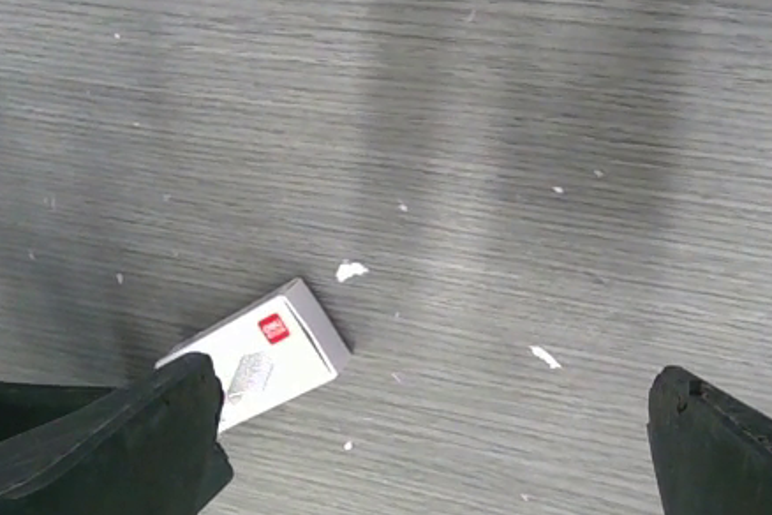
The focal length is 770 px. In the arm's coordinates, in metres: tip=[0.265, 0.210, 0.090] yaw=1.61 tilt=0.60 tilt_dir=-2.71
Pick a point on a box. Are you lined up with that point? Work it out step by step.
Box: pixel (267, 346)
Where the gripper would land if lowered straight down: (504, 265)
Error right in the image ≈ -0.069 m
Error up in the image ≈ -0.026 m
Image right, in the arm's axes = (cos(yaw), sin(yaw)) = (cos(1.61), sin(1.61)) = (-0.039, 0.999)
Image up, in the arm's axes = (-sin(yaw), cos(yaw)) = (-0.999, -0.039)
Move = error right * image right + error up * image up = -0.069 * (-0.039, 0.999) + (-0.026) * (-0.999, -0.039) = (0.029, -0.068) m
Target = tip + move = (0.265, 0.210) + (0.029, -0.068) = (0.294, 0.142) m
Distance to move = sqrt(0.029^2 + (-0.068)^2) = 0.074 m
Lined up (within 0.02 m)? 0.074 >= 0.02, so no
